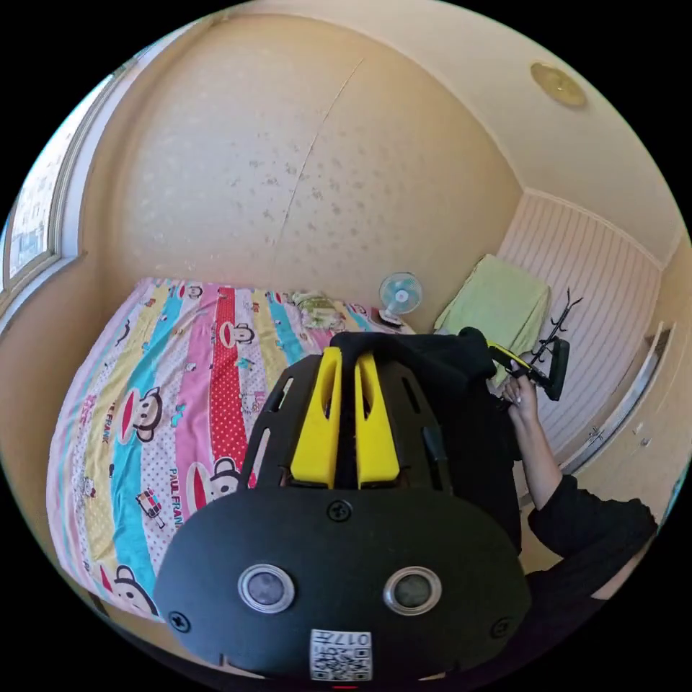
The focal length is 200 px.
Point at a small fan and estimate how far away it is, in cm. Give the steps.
Location: (400, 294)
Edges: (381, 284), (412, 310)
Apparent size = sqrt((412 - 381)**2 + (310 - 284)**2) = 40 px
Actual size ~ 31.4 cm
Depth = focal length * actual size / apparent size = 200 * 31.4 / 40 = 157.0 cm
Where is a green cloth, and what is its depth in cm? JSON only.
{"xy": [501, 299], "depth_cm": 173.0}
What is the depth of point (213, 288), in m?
1.06
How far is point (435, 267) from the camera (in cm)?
176.5
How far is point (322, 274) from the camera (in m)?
1.41
